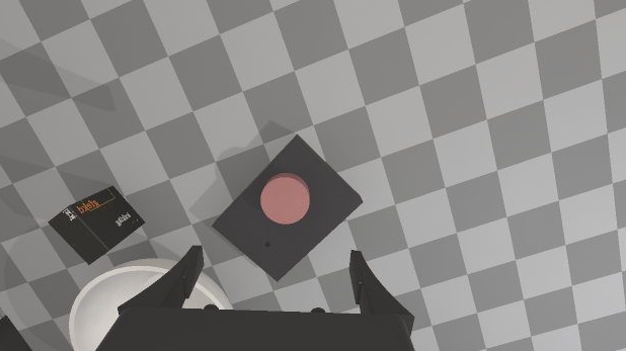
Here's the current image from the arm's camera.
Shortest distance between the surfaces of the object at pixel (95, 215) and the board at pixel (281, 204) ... 6.1 cm
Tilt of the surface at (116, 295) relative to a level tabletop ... 50 degrees
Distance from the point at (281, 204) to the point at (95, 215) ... 13.1 cm
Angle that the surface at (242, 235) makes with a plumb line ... 90 degrees
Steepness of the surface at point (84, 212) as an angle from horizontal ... 90 degrees
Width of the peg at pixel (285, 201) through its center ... 3.5 cm
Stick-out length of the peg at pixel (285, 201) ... 1.4 cm
